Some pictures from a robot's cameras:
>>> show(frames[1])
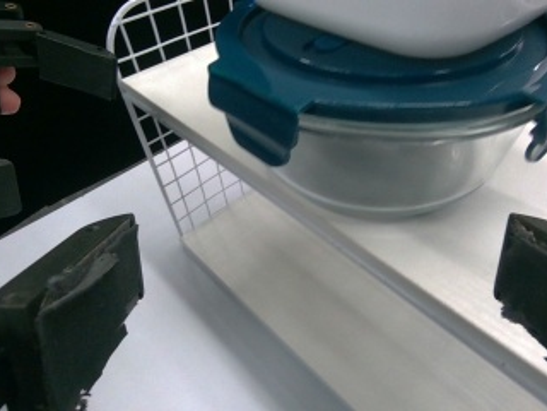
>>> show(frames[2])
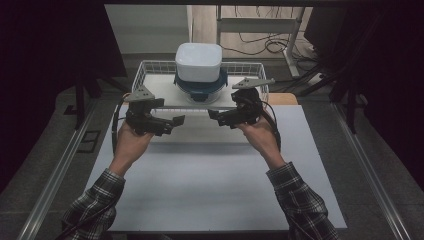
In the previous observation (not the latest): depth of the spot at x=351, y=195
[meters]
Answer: 0.16
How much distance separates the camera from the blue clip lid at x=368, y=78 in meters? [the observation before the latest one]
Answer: 0.12
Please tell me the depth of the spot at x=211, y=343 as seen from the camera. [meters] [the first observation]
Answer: 0.35
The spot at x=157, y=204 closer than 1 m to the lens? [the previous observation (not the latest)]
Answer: Yes
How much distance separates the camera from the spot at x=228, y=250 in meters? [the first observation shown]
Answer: 0.40
